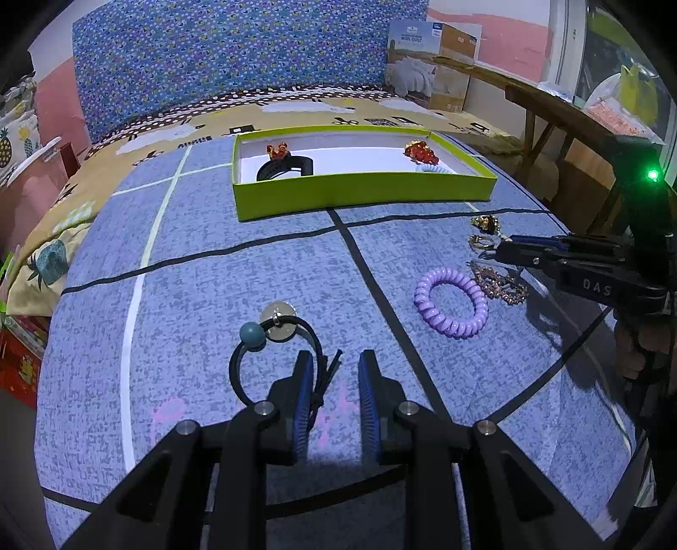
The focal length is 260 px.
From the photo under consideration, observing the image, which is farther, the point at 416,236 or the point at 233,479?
the point at 416,236

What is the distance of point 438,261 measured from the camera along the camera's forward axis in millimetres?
179

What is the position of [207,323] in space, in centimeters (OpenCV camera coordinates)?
(-7.3, 1.8, 13.5)

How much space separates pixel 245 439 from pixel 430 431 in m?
0.053

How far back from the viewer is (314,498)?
8.3cm

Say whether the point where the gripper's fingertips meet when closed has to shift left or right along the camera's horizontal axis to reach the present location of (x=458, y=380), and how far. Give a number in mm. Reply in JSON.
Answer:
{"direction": "right", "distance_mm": 65}

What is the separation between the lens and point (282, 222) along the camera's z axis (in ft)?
0.645

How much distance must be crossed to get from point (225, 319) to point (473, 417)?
0.473 feet

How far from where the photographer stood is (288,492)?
0.274 feet

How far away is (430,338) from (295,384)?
0.082 meters

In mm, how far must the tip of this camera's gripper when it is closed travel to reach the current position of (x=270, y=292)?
56

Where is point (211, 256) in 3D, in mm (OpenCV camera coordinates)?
(-88, -25, 170)

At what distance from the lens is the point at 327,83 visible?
109.8 cm

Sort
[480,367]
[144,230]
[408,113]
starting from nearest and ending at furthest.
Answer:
[480,367]
[144,230]
[408,113]

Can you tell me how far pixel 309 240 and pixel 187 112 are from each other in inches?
44.54

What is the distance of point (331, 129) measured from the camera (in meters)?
0.292

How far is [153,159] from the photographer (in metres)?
0.301

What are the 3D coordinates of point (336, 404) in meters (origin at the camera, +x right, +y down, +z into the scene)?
(0.001, 0.052, 0.112)

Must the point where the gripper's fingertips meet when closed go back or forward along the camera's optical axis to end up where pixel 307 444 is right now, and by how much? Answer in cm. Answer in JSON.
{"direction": "back", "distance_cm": 3.1}

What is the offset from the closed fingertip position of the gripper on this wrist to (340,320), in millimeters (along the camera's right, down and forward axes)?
(3, -19, 12)

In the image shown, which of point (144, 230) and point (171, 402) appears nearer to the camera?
point (171, 402)

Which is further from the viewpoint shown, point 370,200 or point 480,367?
point 370,200

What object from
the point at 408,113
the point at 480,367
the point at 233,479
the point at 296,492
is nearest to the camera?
the point at 233,479

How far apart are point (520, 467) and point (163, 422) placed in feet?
0.473

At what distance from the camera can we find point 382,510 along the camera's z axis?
0.079m

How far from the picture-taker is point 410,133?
1.050ft

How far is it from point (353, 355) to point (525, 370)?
0.110 m
